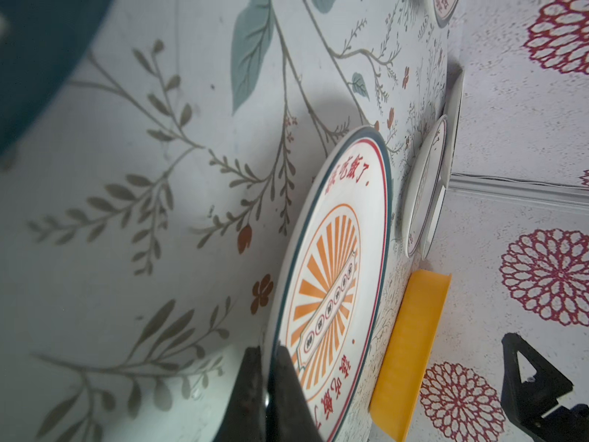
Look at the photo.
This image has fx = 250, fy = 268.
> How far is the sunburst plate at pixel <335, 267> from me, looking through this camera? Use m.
about 0.163m
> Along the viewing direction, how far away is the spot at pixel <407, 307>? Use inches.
about 22.6in
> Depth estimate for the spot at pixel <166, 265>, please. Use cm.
about 6.8cm
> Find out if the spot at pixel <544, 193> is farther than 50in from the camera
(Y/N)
N
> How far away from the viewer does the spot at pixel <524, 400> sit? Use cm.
about 28.3cm
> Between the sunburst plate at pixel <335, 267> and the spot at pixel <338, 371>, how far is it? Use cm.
about 8.6cm
